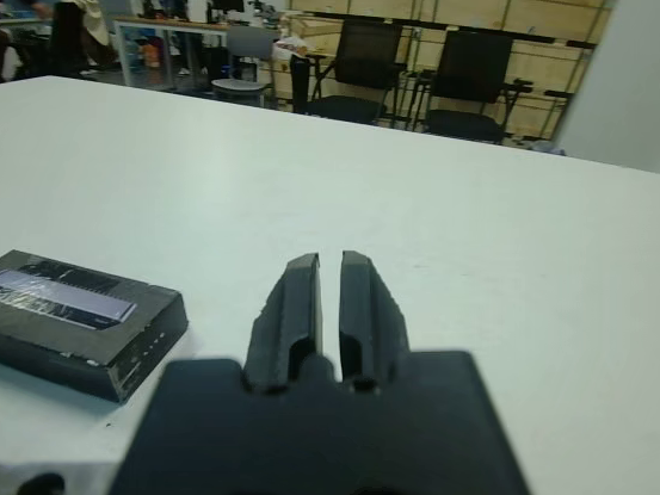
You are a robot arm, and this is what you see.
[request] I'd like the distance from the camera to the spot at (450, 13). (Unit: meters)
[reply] around 2.815 m
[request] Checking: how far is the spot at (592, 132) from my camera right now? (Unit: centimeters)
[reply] around 245.9 cm
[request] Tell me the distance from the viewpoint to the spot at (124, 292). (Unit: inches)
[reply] around 7.3 in
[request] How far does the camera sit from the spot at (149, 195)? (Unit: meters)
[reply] around 0.341 m
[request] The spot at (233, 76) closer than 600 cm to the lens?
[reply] yes
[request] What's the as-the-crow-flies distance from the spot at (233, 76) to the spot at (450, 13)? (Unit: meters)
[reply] around 1.804 m
